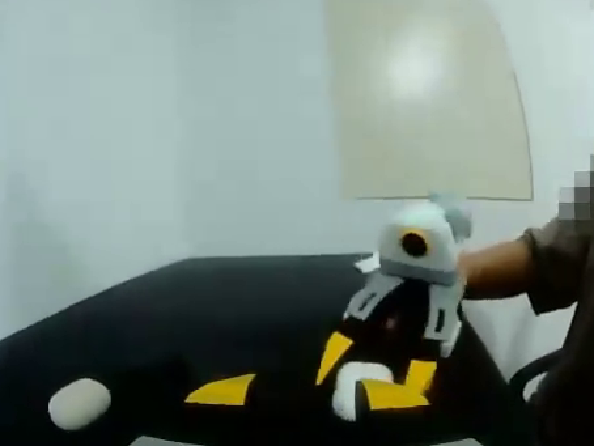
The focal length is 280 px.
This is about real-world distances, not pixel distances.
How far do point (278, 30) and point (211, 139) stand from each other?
0.42 meters

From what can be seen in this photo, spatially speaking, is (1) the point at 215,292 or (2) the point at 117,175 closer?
(1) the point at 215,292

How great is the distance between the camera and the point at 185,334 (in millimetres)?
306

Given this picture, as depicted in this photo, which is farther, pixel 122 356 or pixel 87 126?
pixel 87 126

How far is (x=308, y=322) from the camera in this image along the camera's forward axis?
0.33m

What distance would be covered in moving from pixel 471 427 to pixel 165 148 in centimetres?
91.3

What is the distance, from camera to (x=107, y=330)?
1.019 ft

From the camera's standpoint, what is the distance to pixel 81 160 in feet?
1.57

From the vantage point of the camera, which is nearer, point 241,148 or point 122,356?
point 122,356

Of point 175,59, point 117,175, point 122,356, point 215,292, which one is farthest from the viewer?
point 175,59

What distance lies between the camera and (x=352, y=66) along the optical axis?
69.8 cm

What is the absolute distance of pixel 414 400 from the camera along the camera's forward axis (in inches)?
2.94

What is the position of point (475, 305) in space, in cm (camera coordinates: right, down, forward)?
(53.2, 23.3, 67.5)

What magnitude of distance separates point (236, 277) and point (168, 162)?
0.46 metres

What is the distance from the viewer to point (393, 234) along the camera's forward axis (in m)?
0.23

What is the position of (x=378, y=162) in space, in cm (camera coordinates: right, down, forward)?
(21.7, -16.4, 71.0)

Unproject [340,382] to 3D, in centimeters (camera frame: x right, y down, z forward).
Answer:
(3.6, 13.0, 19.9)

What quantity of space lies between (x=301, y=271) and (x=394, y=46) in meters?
0.69

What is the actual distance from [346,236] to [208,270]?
37.4 cm

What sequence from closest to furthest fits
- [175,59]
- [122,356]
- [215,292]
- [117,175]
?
[122,356]
[215,292]
[117,175]
[175,59]

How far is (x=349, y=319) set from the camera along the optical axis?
0.761 feet

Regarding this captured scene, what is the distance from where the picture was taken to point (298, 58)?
2.396 ft

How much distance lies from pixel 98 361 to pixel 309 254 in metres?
0.61
